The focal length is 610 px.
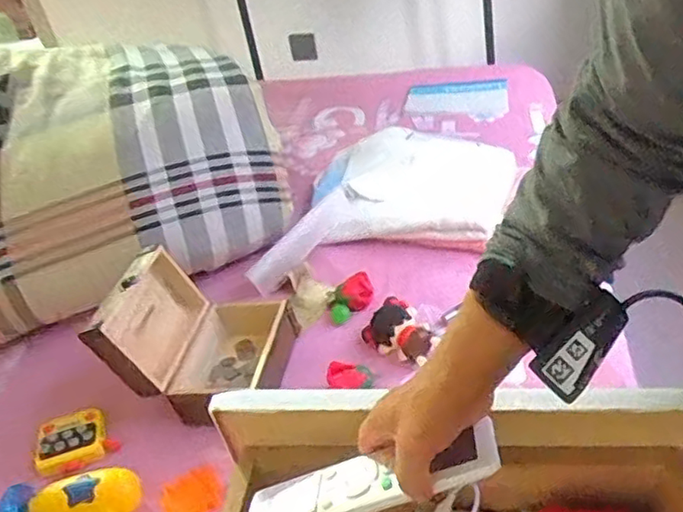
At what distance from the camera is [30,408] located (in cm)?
70.8

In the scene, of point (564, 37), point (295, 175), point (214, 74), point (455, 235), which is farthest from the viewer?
point (564, 37)

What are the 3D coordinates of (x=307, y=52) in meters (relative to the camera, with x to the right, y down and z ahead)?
(-0.104, -0.682, 2.072)

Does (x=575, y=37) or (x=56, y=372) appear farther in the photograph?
(x=575, y=37)

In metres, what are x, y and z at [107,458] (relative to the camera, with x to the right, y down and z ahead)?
(-0.241, 0.213, 0.680)

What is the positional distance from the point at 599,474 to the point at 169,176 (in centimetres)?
59.6

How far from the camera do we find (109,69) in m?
0.950

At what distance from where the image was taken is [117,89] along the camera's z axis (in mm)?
881

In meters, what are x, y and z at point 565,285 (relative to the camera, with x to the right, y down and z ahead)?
(0.139, 0.018, 0.365)

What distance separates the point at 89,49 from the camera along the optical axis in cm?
105.6

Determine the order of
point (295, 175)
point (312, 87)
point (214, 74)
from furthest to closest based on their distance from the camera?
1. point (312, 87)
2. point (295, 175)
3. point (214, 74)

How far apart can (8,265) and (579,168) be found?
2.192ft

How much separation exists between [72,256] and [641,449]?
650 millimetres

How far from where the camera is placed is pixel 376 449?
17.45 inches

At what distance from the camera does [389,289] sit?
30.54 inches

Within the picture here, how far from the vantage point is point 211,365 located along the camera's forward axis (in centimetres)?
74.0

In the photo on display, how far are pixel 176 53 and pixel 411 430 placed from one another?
81.9 cm

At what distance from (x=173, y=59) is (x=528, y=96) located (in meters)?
0.659

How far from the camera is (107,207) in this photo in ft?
2.533

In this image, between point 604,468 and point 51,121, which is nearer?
point 604,468

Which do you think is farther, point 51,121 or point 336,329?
point 51,121

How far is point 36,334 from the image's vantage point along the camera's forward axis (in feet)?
2.707

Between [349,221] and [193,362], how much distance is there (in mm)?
281
